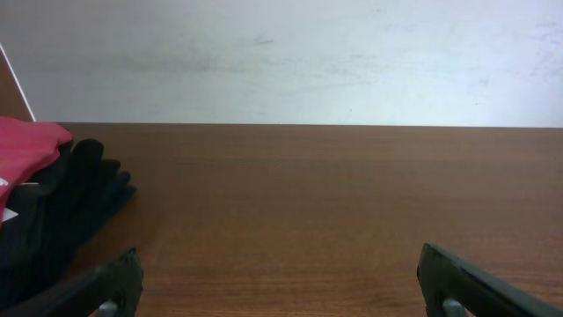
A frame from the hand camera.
Query: Would moving the gripper 20 inches in its pointing direction leave it still before the red fabric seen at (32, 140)? Write 1 for yes and 0 for no.
Result: 0
Query: Give the horizontal offset in the image from the fingertips to the red fabric. No need to be exact.
Result: left by 10 inches
